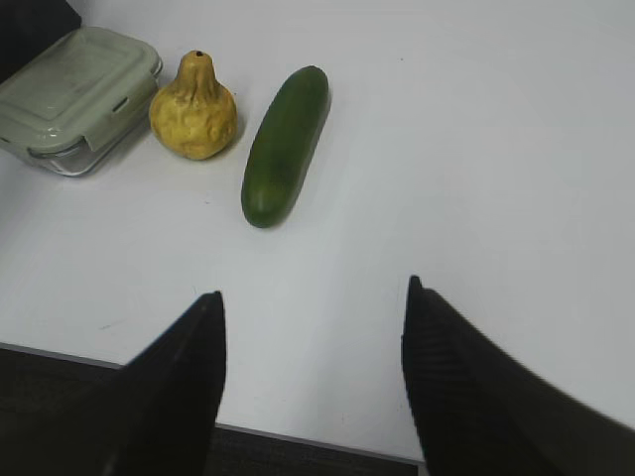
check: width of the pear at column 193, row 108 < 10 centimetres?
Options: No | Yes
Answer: Yes
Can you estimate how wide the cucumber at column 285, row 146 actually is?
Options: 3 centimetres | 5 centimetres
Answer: 5 centimetres
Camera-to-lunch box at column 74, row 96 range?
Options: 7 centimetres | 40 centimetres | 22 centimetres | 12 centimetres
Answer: 40 centimetres
